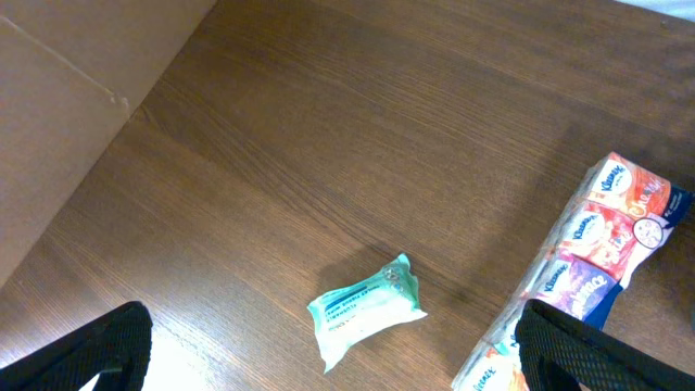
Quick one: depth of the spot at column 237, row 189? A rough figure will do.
18 inches
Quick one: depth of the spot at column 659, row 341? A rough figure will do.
13 inches
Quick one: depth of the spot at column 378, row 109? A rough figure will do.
18 inches
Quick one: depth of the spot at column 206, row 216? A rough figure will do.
18 inches
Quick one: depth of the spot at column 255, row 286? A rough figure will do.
16 inches
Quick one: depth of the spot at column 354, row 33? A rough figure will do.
19 inches
